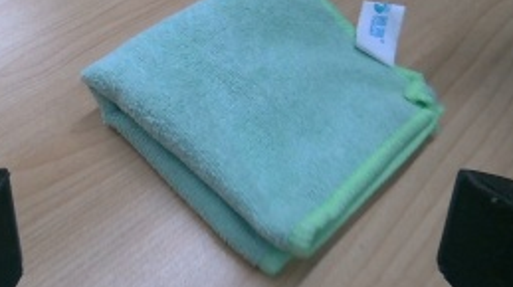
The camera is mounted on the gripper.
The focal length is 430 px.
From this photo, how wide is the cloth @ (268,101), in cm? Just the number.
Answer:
11.8
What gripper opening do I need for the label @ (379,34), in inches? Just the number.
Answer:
0.8
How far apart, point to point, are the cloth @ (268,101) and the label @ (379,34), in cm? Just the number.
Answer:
7.4
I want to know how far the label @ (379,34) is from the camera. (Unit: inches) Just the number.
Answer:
8.4
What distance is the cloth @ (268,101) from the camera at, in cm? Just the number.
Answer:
19.0
